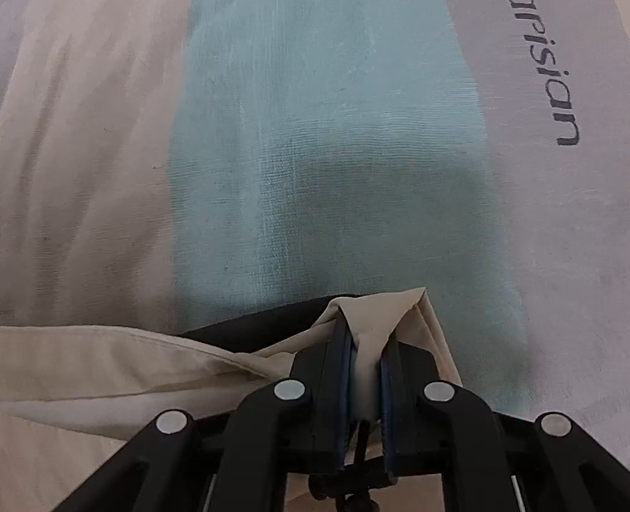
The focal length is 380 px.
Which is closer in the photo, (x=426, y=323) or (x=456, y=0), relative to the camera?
(x=426, y=323)

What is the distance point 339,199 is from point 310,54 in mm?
70

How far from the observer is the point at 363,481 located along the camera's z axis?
0.09m

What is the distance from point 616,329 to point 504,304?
67mm

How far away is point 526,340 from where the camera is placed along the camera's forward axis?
0.451ft

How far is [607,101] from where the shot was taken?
0.474 feet

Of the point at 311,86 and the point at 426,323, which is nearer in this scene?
the point at 426,323

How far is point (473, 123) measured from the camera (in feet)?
0.48

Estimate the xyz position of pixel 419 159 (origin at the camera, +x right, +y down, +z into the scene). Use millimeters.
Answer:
(43, -40, 147)

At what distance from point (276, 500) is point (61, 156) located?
183 millimetres

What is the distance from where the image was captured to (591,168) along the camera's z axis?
14.4cm

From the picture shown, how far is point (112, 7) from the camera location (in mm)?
161

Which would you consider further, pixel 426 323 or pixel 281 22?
pixel 281 22

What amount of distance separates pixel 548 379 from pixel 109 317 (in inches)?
7.57

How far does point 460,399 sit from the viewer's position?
0.07 meters

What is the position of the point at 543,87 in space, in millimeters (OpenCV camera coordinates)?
(111, -82, 147)

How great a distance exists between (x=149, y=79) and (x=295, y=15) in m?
0.08

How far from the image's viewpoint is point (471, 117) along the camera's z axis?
0.15 m

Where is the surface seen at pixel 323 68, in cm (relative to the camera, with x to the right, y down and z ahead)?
(0.2, -8.2, 15.2)

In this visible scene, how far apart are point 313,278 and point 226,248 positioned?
36 millimetres

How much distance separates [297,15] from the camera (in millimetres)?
154
